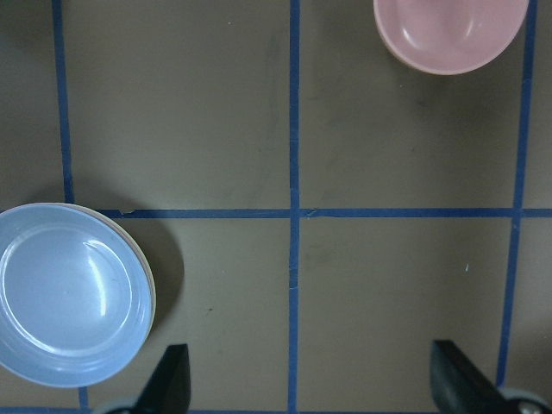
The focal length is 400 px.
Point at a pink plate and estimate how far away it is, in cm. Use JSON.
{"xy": [440, 36], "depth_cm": 40.3}
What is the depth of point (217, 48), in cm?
41.4
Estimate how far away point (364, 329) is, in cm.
45.1
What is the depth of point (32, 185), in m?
0.438
